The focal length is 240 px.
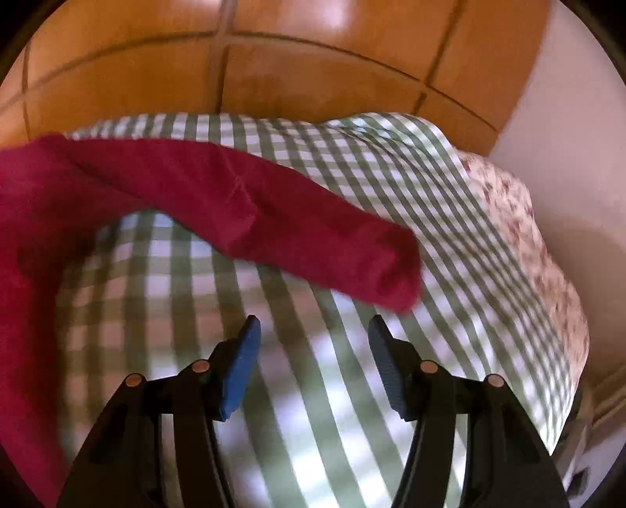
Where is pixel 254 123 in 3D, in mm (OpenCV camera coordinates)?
(-75, -185, 277)

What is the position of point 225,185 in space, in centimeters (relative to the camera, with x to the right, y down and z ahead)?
(-6.3, -5.6, 16.4)

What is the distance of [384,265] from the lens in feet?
0.525

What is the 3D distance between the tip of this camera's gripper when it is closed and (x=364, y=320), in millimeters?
39

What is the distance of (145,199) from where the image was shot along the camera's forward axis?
148mm

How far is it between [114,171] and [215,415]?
191 millimetres

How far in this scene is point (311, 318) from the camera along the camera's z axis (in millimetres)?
142

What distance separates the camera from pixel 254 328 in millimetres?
108

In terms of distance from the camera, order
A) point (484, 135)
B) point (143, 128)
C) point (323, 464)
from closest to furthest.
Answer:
1. point (323, 464)
2. point (143, 128)
3. point (484, 135)

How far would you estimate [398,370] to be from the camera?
0.077 metres

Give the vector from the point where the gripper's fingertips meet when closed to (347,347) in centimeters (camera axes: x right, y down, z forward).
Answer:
(2.0, 1.4, 0.5)

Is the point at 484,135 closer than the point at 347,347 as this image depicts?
No

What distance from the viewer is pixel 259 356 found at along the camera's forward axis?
0.119 metres

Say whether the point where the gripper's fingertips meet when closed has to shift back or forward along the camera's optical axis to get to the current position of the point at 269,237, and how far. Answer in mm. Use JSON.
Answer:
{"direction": "forward", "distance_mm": 27}

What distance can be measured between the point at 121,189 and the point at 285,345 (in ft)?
0.551

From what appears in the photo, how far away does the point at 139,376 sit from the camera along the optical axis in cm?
6.4

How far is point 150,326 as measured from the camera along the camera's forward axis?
4.26 inches

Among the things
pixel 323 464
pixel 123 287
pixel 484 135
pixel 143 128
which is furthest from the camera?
pixel 484 135

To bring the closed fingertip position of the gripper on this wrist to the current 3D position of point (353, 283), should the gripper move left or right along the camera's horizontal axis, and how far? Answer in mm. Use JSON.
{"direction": "right", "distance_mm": 27}

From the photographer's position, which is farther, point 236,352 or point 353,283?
point 353,283

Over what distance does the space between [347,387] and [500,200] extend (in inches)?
20.52

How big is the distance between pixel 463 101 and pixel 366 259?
590mm

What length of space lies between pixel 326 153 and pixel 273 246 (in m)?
0.186

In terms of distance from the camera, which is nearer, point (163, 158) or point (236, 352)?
point (236, 352)

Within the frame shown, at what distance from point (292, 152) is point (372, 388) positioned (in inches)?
9.96

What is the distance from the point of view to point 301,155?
10.43 inches

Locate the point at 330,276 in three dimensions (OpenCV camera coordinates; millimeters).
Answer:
(13, 10, 156)
